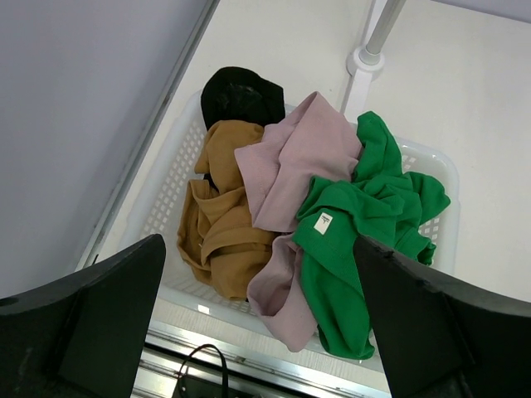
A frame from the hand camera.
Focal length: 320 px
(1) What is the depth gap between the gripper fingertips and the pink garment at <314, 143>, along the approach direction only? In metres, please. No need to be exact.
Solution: Counting only the direction the gripper points, the pink garment at <314, 143> is ahead of the jaw tips by 0.18 metres.
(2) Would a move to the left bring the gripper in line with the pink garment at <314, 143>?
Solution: No.
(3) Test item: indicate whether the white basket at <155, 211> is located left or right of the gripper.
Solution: The white basket at <155, 211> lies to the gripper's left.
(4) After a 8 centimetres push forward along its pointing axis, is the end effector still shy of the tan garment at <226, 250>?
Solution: Yes.
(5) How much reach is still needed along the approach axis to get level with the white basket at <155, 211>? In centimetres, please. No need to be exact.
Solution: The fingertips would draw level with the white basket at <155, 211> after a forward move of 15 centimetres.
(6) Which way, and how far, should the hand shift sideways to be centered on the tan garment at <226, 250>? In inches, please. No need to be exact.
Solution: To be in line with the tan garment at <226, 250>, the fingertips should slide 2 inches left.
